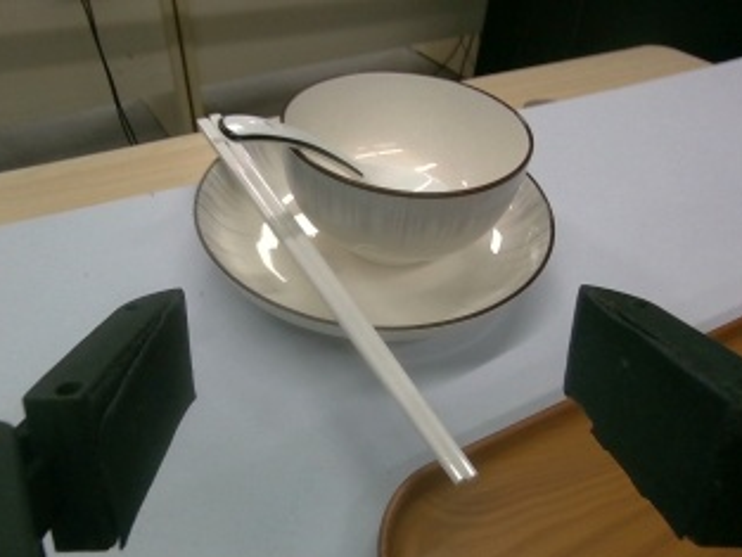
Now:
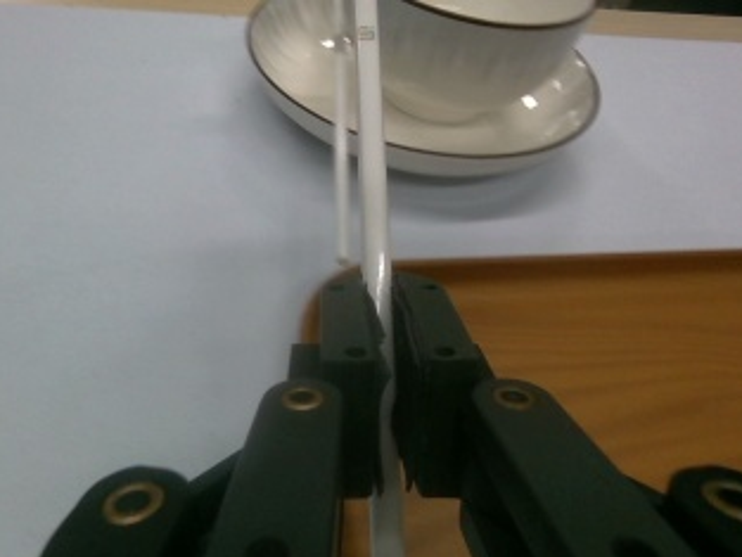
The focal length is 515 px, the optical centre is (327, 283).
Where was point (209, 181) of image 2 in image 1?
[210, 408]
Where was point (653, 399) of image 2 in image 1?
hidden
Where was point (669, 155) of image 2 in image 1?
[615, 226]
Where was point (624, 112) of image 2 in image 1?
[559, 191]
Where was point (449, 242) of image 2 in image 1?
[469, 399]
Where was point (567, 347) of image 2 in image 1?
[628, 491]
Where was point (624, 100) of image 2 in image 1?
[554, 178]
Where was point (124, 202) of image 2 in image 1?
hidden
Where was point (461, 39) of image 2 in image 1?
[431, 211]
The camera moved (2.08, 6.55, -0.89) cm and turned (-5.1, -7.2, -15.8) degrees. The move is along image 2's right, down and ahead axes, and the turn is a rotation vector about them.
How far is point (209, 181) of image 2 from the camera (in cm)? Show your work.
Match in image 1: (210, 408)
Lens distortion: small
Corrected for the turn = (210, 408) rotated by (5.1, 7.2, 15.8) degrees = (255, 332)
Parallax in y = 332 - 181 = 151 px
Pixels from centre = 332 - 283 = 49 px
Depth = (focal length * move down - pixels from centre * move ahead) / parallax = (515 * 6.55 - 49 * (-0.89)) / 151 = (3373.25 - (-43.61)) / 151 = 3416.86 / 151 = 22.6 cm
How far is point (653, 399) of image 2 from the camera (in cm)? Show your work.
Match in image 1: hidden, so can't triangulate
Depth ≈ 17.5 cm
